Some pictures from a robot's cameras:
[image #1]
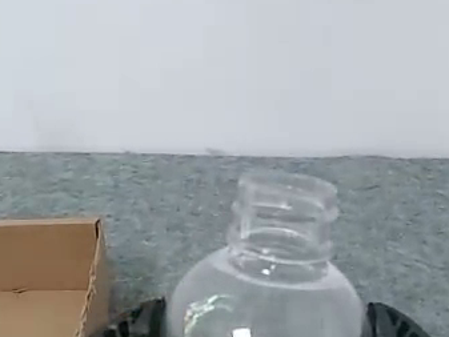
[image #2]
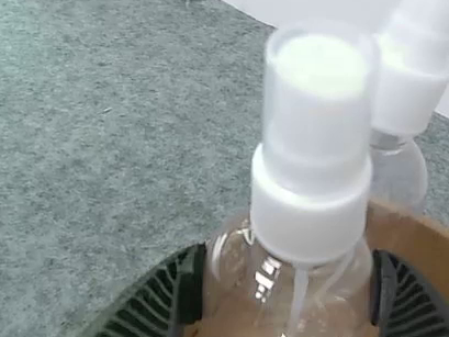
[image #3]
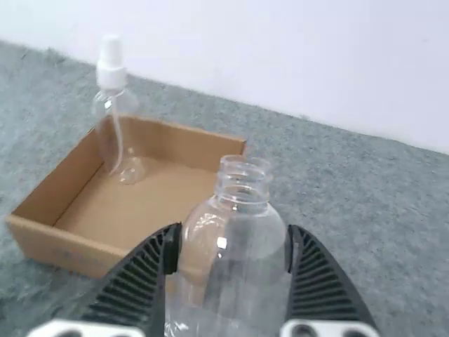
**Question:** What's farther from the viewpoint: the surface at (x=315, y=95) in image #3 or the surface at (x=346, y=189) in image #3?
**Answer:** surface at (x=315, y=95) in image #3

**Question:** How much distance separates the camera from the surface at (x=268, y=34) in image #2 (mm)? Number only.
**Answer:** 369

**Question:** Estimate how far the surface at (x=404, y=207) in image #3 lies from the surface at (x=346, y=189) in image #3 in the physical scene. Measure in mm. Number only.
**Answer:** 64

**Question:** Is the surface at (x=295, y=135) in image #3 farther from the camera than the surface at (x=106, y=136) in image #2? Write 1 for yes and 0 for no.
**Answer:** 1

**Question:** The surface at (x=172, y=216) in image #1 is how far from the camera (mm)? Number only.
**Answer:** 424

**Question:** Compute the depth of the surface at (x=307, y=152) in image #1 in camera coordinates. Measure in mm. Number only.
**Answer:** 484

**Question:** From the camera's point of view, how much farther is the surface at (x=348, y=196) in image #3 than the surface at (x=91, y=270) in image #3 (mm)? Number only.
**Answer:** 104

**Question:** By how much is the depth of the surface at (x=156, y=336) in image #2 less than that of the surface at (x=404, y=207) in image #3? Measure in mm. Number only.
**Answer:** 258

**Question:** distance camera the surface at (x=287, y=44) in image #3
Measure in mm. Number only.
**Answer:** 399

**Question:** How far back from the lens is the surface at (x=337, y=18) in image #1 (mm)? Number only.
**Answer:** 422

